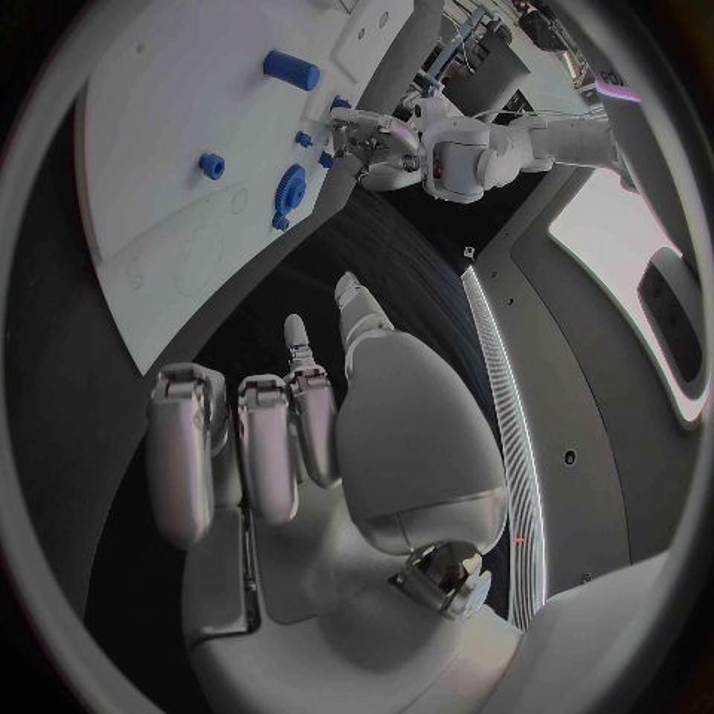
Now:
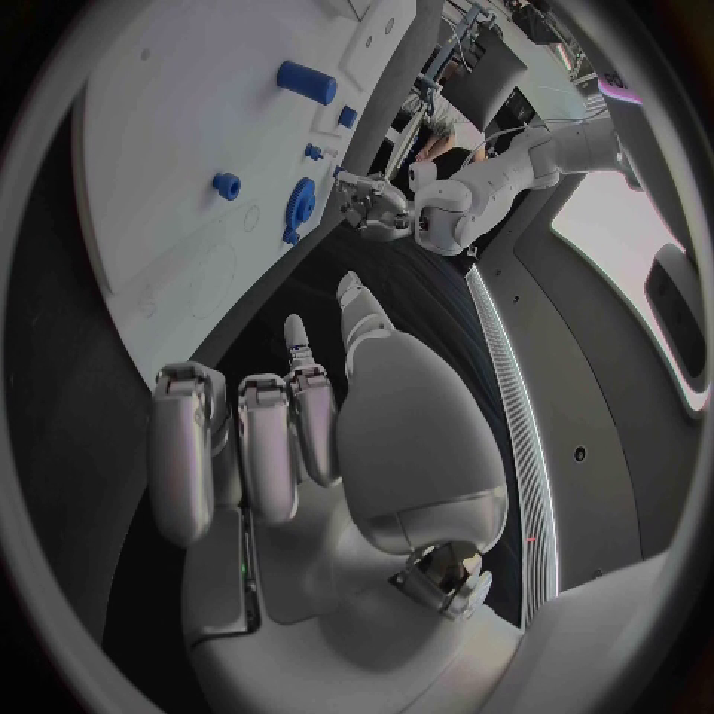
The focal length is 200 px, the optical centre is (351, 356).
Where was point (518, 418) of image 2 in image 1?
[509, 421]
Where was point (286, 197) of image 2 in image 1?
[275, 182]
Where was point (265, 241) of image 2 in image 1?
[254, 227]
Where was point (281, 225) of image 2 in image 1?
[271, 210]
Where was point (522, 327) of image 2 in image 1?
[516, 331]
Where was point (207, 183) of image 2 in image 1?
[194, 163]
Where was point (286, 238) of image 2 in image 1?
[275, 224]
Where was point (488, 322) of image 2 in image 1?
[483, 323]
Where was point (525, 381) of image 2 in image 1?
[518, 384]
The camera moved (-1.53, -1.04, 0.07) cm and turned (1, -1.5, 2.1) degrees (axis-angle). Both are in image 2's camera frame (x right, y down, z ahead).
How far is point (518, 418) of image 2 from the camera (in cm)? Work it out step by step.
Match in image 1: (509, 421)
Lens distortion: too large to triangulate
Depth ≈ 115.1 cm
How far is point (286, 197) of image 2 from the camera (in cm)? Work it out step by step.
Match in image 1: (275, 182)
Lens distortion: too large to triangulate
Depth ≈ 20.5 cm
